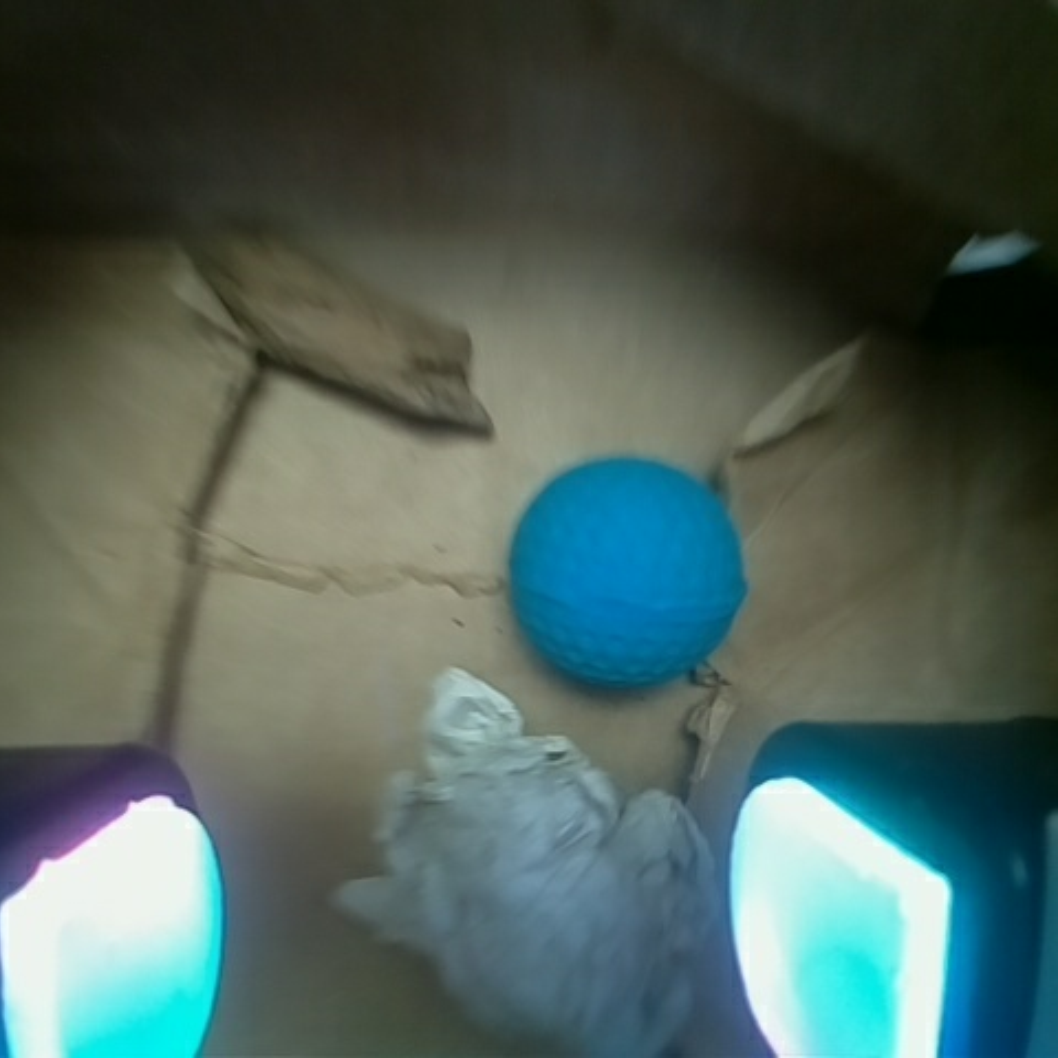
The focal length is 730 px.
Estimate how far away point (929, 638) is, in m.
0.141
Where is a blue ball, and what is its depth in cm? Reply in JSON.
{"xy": [629, 569], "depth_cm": 10.9}
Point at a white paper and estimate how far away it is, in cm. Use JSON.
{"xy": [541, 893], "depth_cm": 9.8}
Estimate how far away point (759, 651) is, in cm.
14.0
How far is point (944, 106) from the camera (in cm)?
9.0
